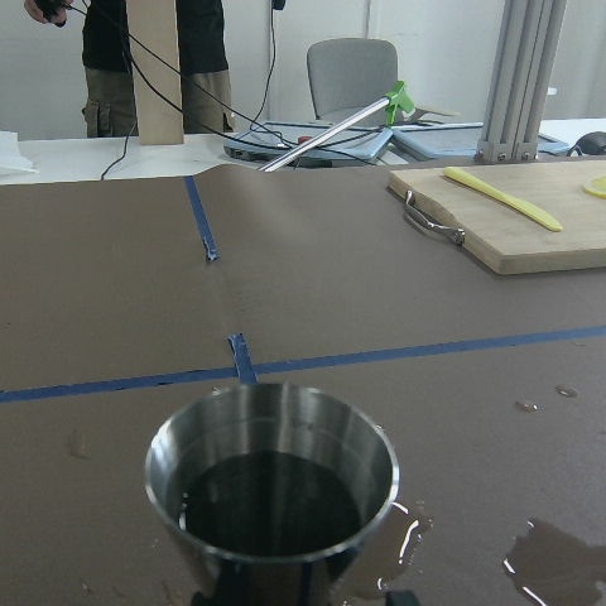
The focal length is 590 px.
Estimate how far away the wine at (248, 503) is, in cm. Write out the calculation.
Actual size ≈ 3.8 cm
Edges: (182, 503), (354, 503)
Size in pixels = 354 - 182 = 172 px
Distance = focal length · actual size / size in pixels = 590 · 3.8 / 172 = 13.0 cm
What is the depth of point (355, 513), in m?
0.128
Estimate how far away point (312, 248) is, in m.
0.500
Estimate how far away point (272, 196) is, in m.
0.623
